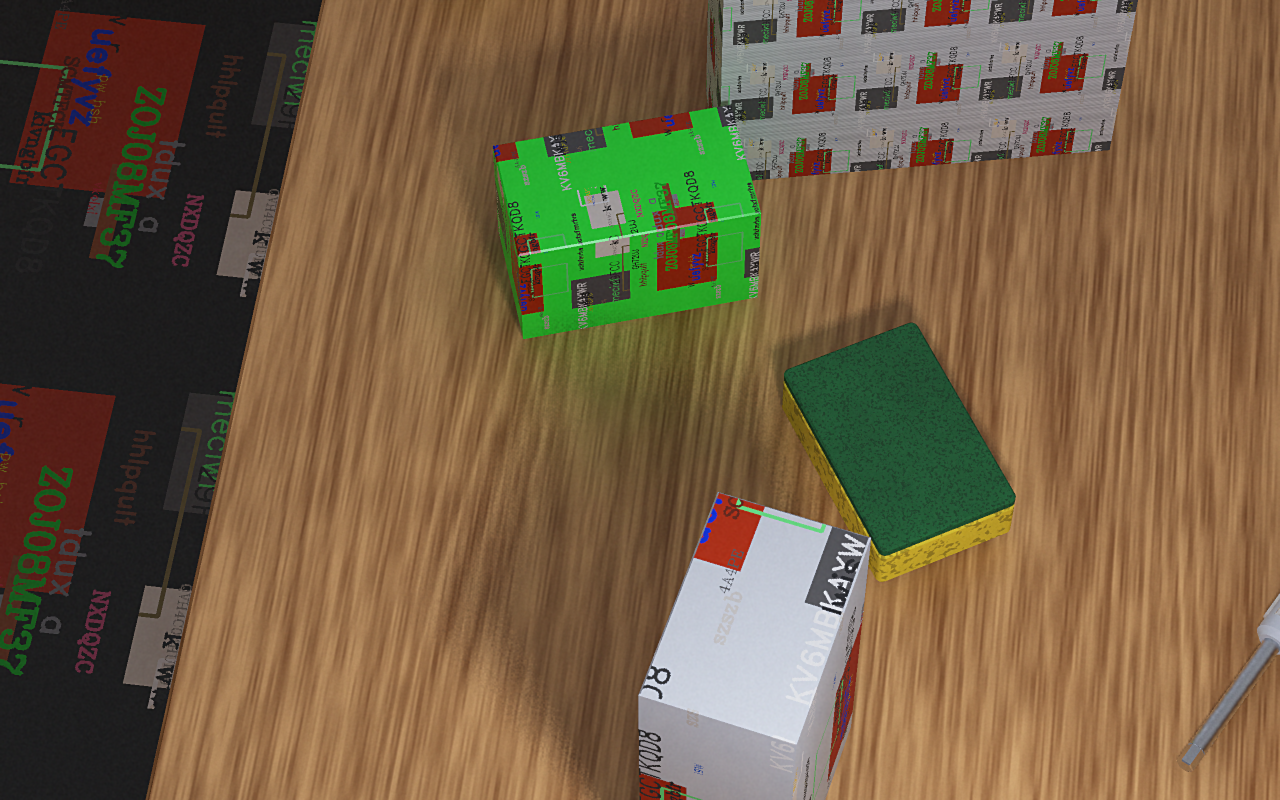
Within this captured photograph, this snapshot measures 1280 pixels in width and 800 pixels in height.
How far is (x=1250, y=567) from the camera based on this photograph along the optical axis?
1.595 metres

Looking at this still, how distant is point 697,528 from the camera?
1.607 meters

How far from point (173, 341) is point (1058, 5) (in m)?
1.170

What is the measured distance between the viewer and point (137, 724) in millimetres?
2466

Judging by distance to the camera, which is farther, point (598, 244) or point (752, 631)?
point (598, 244)

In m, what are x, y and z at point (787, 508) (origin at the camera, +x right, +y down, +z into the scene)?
(0.069, 0.051, 1.613)

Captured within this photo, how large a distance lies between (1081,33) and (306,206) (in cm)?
38.8

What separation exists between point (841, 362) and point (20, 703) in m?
1.040

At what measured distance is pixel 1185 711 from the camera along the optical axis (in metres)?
1.557

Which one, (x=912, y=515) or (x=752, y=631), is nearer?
(x=752, y=631)

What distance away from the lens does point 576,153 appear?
1.631 meters

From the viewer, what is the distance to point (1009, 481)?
1620 millimetres

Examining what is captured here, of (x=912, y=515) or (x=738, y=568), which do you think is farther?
(x=912, y=515)

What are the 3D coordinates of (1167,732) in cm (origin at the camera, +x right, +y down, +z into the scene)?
(23.7, 14.9, 155.1)

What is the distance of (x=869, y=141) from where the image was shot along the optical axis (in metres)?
1.692

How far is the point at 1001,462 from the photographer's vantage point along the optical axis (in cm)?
162.5

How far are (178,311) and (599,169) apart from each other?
107.9 cm

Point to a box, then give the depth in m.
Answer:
(627, 221), 1.610 m
